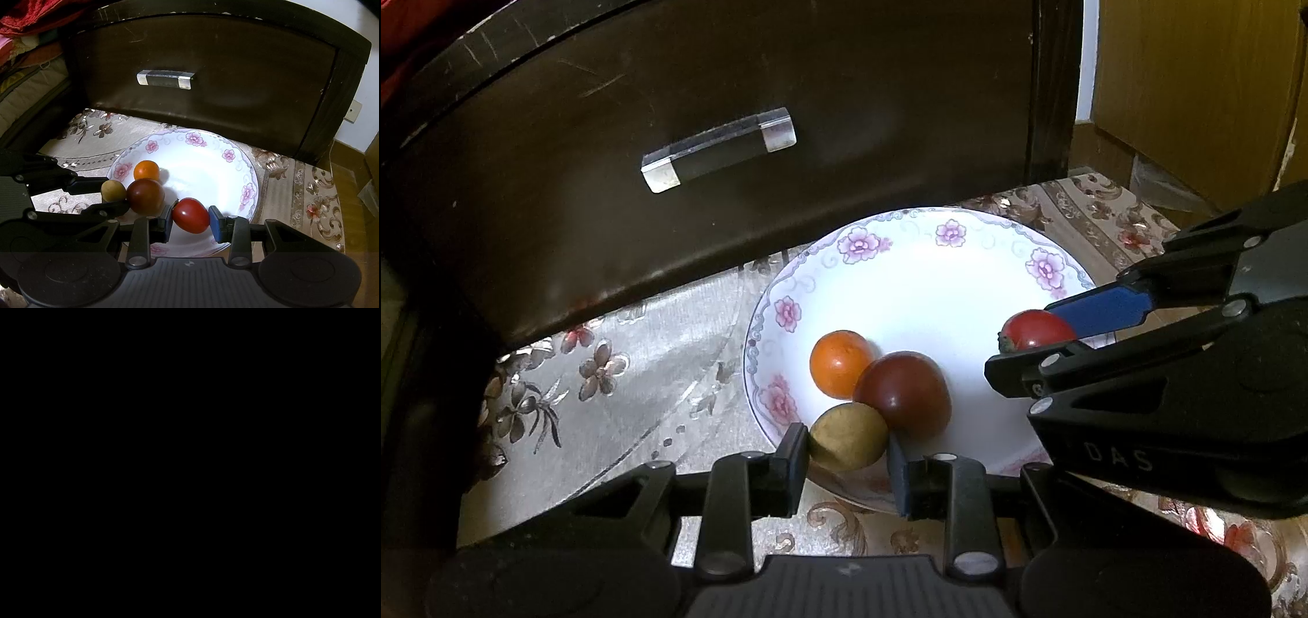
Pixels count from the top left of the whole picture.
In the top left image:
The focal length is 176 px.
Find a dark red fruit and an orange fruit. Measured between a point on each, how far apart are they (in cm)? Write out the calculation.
Dark red fruit: pixel (145, 196), depth ~ 16.9 cm
Orange fruit: pixel (146, 170), depth ~ 20.2 cm
Difference in the image plane ~ 2.6 cm
Depth difference = 20.2 - 16.9 = 3.3 cm
Distance = sqrt(difference in the image plane**2 + depth difference**2) = sqrt(2.6**2 + 3.3**2) = 4.2 cm
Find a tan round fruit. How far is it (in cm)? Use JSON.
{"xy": [112, 190], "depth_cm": 16.0}
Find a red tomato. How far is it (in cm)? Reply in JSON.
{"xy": [191, 215], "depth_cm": 13.0}
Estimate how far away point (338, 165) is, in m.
0.59
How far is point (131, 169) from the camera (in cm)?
22.5
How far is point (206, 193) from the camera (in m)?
0.21
